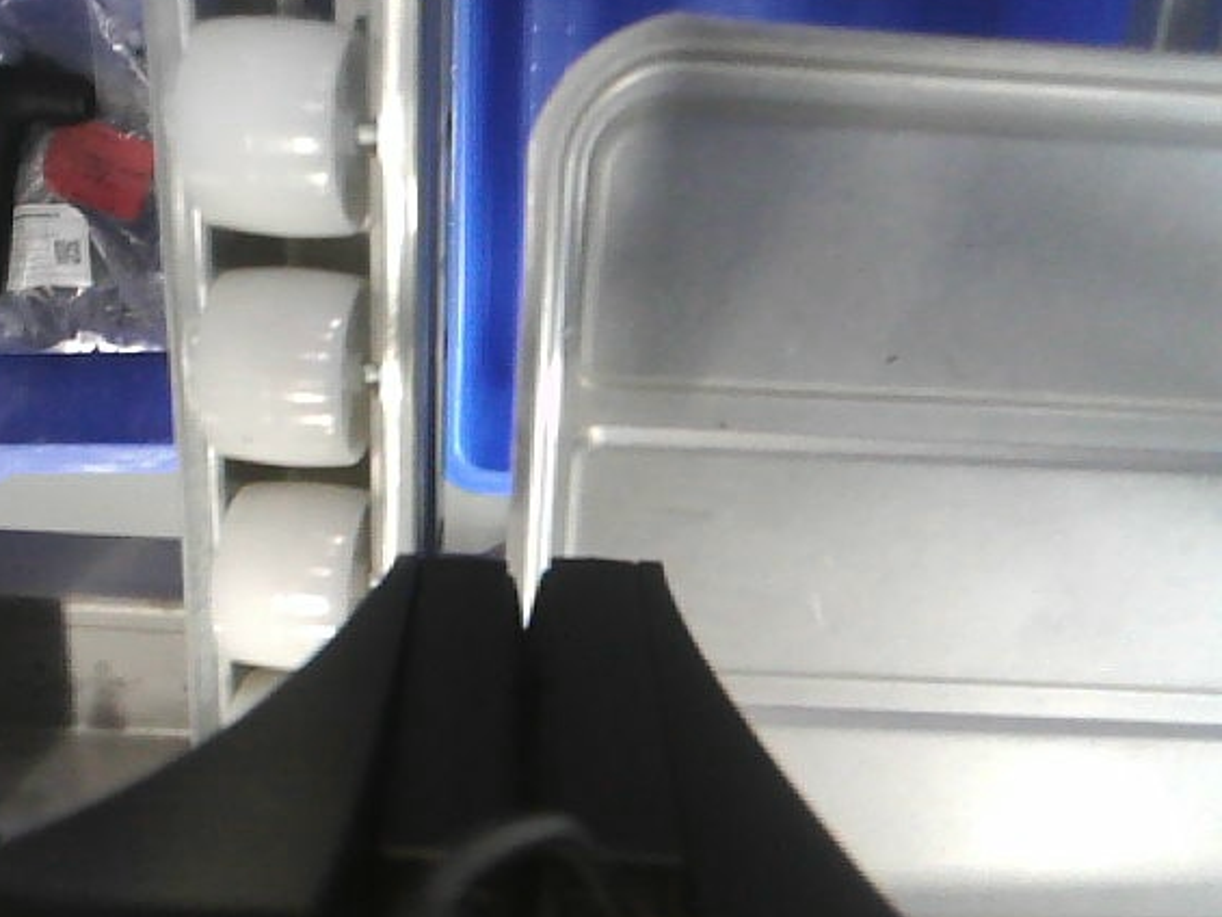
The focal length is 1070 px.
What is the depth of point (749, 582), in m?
0.158
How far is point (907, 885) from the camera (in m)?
0.173
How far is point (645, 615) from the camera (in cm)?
10.1
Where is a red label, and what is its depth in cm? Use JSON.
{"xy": [100, 165], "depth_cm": 63.2}
